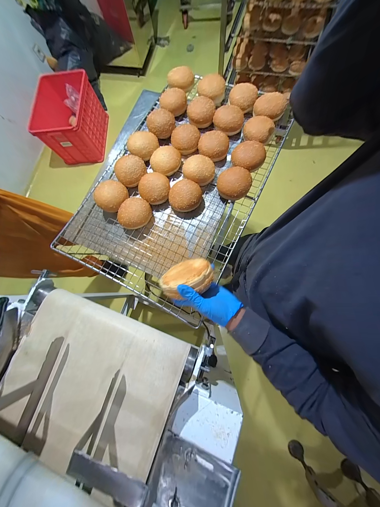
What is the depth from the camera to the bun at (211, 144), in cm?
58.1
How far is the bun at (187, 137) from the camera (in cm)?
60.3
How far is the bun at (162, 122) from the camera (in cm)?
61.7
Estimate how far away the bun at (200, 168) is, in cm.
56.2
